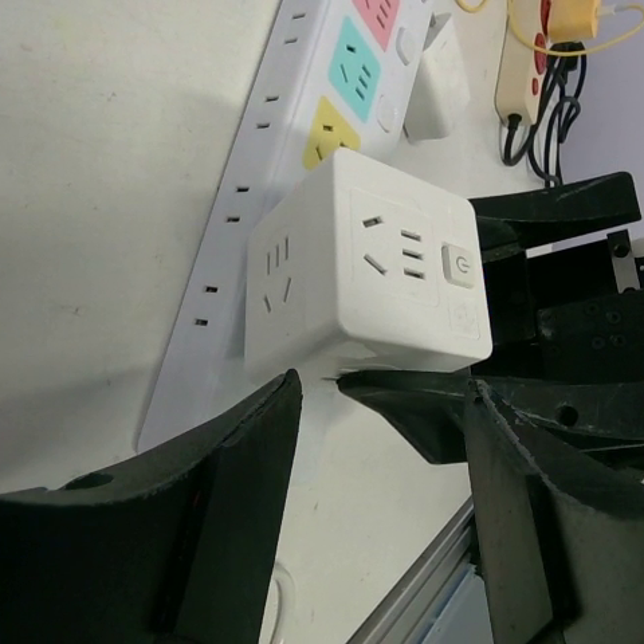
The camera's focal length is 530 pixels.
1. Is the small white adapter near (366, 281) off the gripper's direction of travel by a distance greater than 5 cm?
no
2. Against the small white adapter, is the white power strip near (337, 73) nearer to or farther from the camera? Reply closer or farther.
farther
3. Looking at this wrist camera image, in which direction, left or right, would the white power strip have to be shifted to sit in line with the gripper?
right
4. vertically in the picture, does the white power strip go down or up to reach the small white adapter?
down
